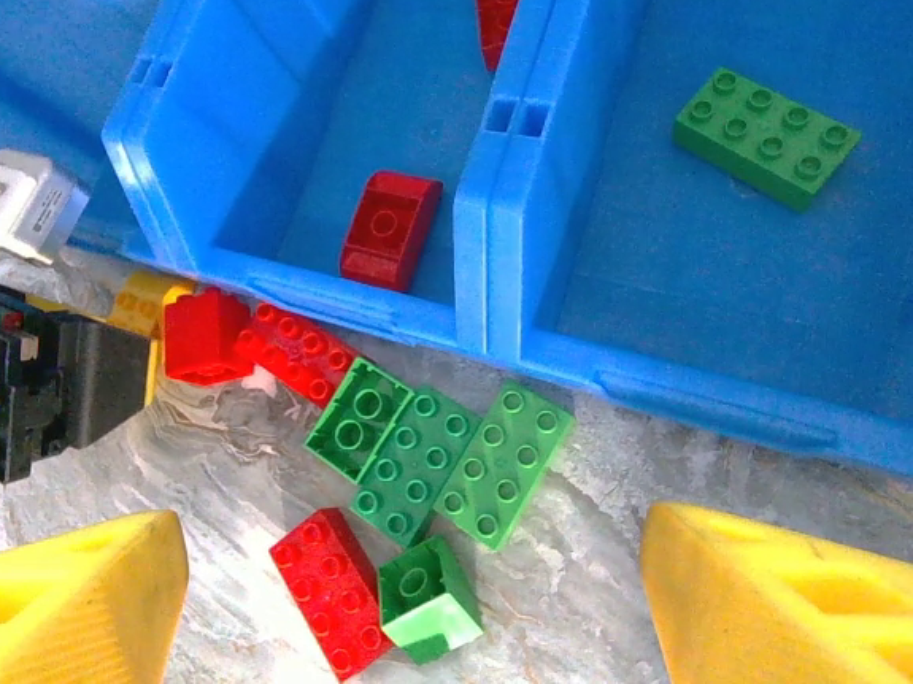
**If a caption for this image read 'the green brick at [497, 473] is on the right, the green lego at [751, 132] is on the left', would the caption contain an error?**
Yes.

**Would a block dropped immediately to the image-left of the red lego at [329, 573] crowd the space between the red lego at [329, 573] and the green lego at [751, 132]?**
No.

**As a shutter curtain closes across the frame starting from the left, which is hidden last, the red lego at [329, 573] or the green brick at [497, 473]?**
The green brick.

